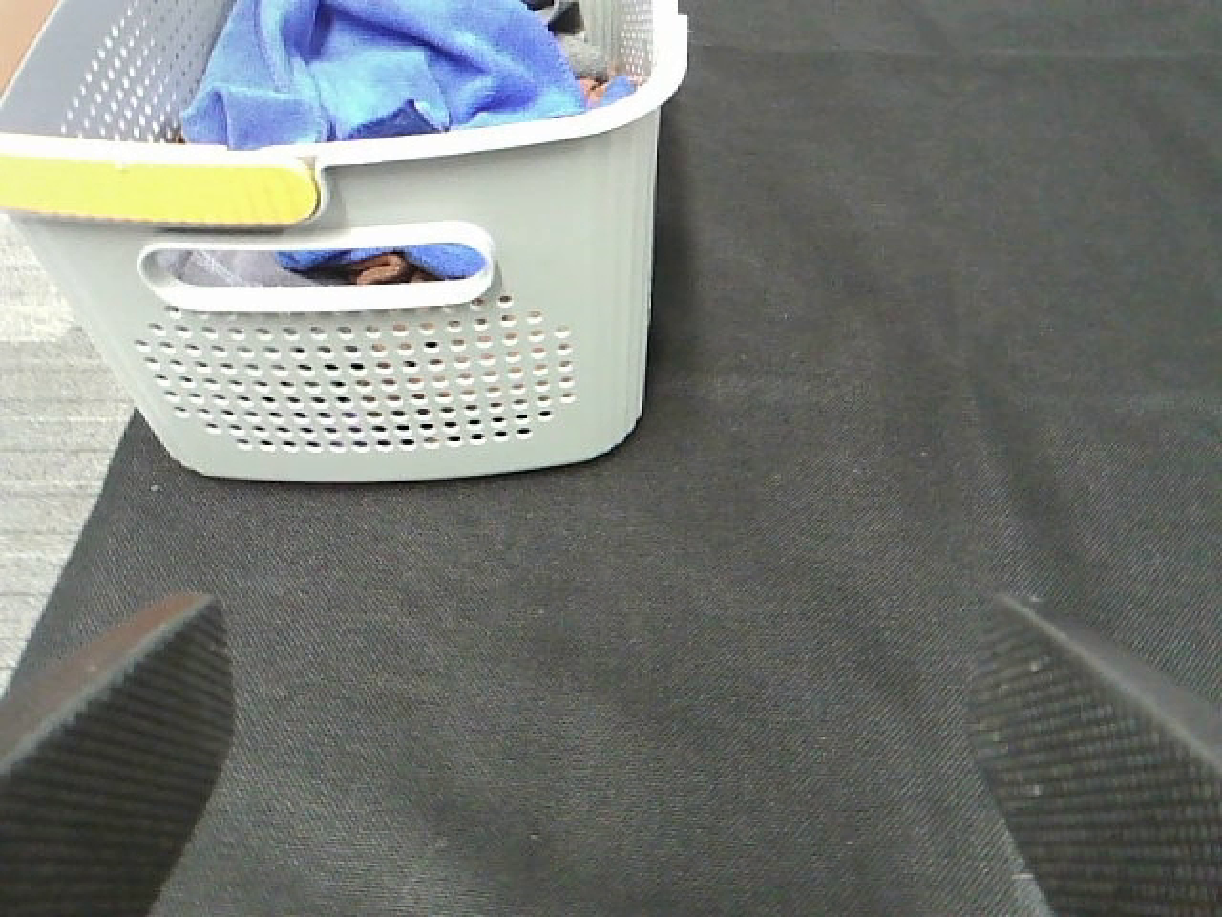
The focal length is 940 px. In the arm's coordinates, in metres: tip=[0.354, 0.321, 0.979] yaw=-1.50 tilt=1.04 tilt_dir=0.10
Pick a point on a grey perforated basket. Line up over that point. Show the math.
Grey perforated basket: pixel (365, 373)
Where the gripper would land: below the image
Offset right in the image ≈ -0.099 m
Offset up in the image ≈ 0.197 m
Image right, in the arm's axes = (cos(yaw), sin(yaw)) = (cos(-1.50), sin(-1.50)) = (0.071, -0.997)
Image up, in the arm's axes = (-sin(yaw), cos(yaw)) = (0.997, 0.071)
Move = offset right · image right + offset up · image up = -0.099 · (0.071, -0.997) + 0.197 · (0.997, 0.071) = (0.189, 0.113) m
Goal = tip + move = (0.354, 0.321) + (0.189, 0.113) = (0.543, 0.434) m
Length of the move = √(0.189² + 0.113²) = 0.220 m
Lined up already (within 0.02 m)? 0.220 ≥ 0.02, so no
